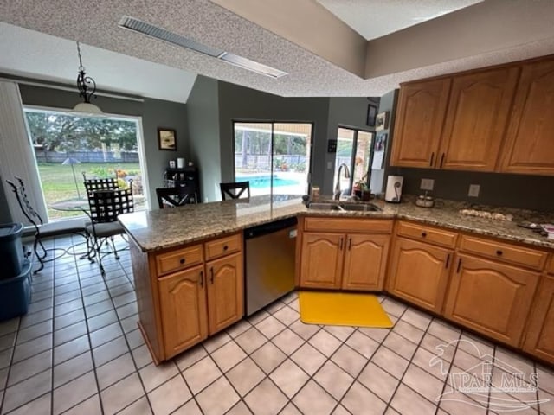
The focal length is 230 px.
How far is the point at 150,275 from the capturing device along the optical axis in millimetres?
1371

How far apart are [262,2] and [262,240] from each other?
158 centimetres

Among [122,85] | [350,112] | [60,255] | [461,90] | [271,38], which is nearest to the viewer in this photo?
[271,38]

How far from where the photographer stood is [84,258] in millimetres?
3146

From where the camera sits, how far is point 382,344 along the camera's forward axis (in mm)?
1797

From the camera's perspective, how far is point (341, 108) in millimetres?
5012

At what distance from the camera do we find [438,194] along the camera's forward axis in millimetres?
2467

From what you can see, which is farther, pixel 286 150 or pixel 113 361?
pixel 286 150

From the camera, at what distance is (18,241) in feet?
6.88

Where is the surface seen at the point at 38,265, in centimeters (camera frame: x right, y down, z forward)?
(-305, 75, 293)

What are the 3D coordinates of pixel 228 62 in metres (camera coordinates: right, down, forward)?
(-0.40, -1.19, 1.88)

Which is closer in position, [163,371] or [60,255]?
[163,371]

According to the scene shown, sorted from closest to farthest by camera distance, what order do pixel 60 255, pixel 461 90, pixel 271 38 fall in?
pixel 271 38 < pixel 461 90 < pixel 60 255

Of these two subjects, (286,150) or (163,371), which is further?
(286,150)

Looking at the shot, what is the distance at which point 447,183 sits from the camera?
2.40 m

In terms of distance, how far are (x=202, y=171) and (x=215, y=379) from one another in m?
4.43

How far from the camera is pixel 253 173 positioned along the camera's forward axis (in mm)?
4918

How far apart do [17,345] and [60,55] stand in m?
3.64

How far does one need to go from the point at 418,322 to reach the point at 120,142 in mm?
5609

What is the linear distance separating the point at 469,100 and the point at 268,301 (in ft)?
8.19

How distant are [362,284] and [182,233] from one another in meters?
1.83

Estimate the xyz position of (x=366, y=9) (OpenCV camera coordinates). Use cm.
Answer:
(63, -141, 163)

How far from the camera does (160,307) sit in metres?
1.44
